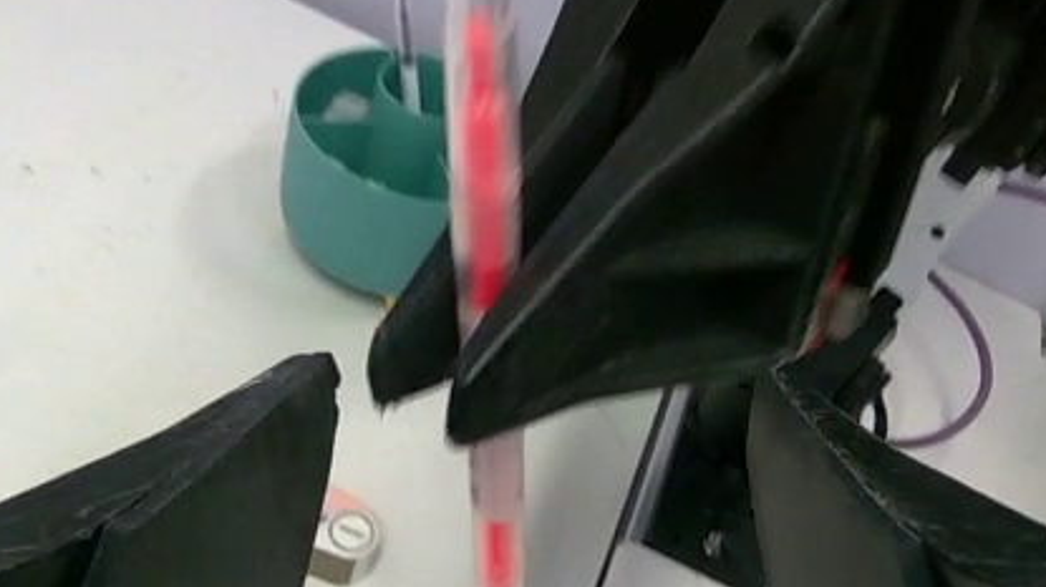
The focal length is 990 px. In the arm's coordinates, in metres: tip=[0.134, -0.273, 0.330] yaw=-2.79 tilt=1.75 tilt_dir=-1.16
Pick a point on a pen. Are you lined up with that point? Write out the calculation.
Pen: at (482, 114)
Going straight down, the gripper lands at: (534, 386)
Gap right in the picture ~ -0.019 m
Gap up in the picture ~ 0.012 m
Picture right, in the arm's axes = (cos(yaw), sin(yaw)) = (cos(-2.79), sin(-2.79)) = (-0.939, -0.344)
Picture up, in the arm's axes = (-sin(yaw), cos(yaw)) = (0.344, -0.939)
Move = gap right * picture right + gap up * picture up = -0.019 * (-0.939, -0.344) + 0.012 * (0.344, -0.939) = (0.022, -0.005) m
Target = tip + move = (0.134, -0.273) + (0.022, -0.005) = (0.156, -0.278) m
Distance to move = sqrt(0.022**2 + (-0.005)**2) = 0.023 m
Lined up (within 0.02 m)? 0.023 >= 0.02, so no
